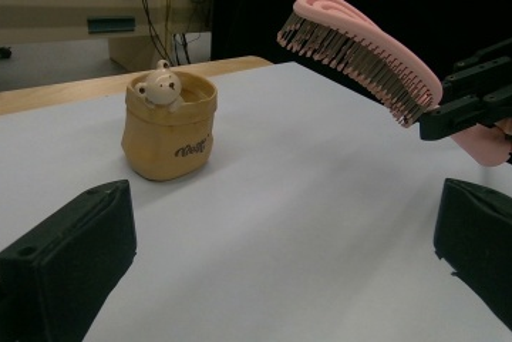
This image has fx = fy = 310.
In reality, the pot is 7.4 cm wide.
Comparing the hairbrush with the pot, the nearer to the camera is the hairbrush.
